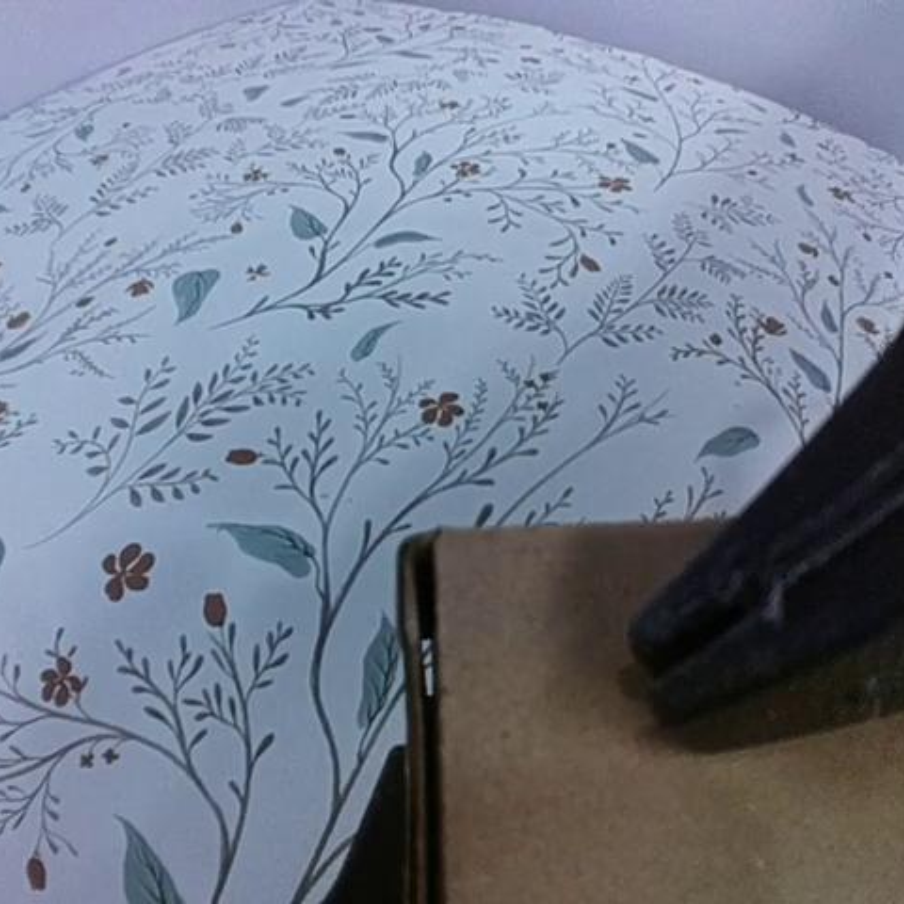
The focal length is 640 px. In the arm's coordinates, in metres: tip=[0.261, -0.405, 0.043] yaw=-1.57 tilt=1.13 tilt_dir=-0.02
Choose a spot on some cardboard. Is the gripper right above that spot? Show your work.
Cardboard: pixel (548, 791)
Going straight down, the gripper lands at: (438, 774)
Gap right in the image ≈ 0.008 m
Gap up in the image ≈ -0.010 m
Image right, in the arm's axes = (cos(yaw), sin(yaw)) = (cos(-1.57), sin(-1.57)) = (0.001, -1.000)
Image up, in the arm's axes = (-sin(yaw), cos(yaw)) = (1.000, 0.001)
Move = gap right * image right + gap up * image up = 0.008 * (0.001, -1.000) + (-0.010) * (1.000, 0.001) = (-0.010, -0.008) m
Goal = tip + move = (0.261, -0.405) + (-0.010, -0.008) = (0.251, -0.413) m
Length of the move = sqrt((-0.010)^2 + (-0.008)^2) = 0.013 m
Lined up (within 0.02 m)? 0.013 < 0.02, so yes
